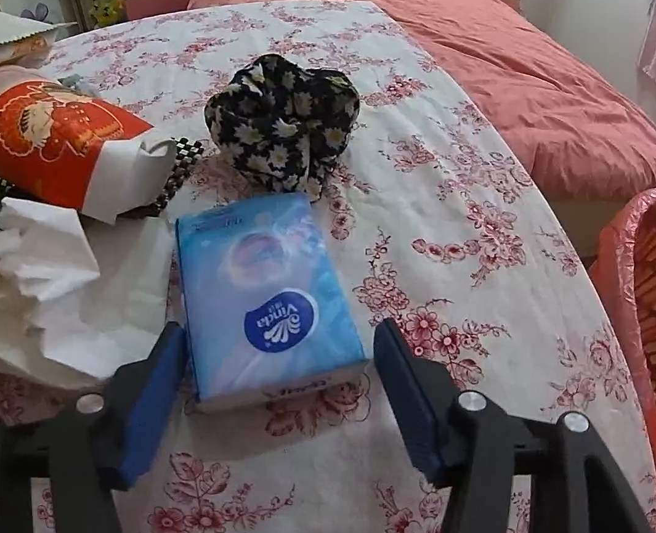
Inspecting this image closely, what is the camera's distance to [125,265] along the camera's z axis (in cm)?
14.5

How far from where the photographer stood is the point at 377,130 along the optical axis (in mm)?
207

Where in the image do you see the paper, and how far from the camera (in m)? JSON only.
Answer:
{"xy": [7, 292], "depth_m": 0.076}

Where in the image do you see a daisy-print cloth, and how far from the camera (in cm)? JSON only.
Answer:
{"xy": [284, 132], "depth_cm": 13.0}

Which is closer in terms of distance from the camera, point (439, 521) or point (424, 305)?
point (439, 521)

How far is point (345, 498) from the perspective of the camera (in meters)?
0.103

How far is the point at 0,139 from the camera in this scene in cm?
8.8

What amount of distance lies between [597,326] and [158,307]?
191 millimetres

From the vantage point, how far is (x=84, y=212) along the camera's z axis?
109mm

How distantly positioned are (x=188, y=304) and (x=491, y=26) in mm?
1518

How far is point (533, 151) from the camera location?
63.4 centimetres

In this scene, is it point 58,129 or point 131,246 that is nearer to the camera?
point 58,129

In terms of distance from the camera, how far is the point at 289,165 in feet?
0.463

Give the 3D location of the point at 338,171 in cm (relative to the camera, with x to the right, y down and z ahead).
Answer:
(0.6, -4.7, 18.5)

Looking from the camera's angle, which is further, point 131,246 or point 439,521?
point 131,246

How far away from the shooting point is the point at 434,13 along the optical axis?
113.9 centimetres

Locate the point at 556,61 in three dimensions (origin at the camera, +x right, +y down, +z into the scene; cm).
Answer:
(81.8, -67.1, 99.2)

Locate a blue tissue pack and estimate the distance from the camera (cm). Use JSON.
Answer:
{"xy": [265, 292], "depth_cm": 12.0}

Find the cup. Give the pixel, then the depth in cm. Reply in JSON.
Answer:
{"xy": [50, 144], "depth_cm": 9.7}

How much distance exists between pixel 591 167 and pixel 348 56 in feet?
2.228

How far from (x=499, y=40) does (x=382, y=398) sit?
4.373ft

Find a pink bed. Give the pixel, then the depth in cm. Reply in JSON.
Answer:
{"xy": [469, 45], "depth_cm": 96.1}
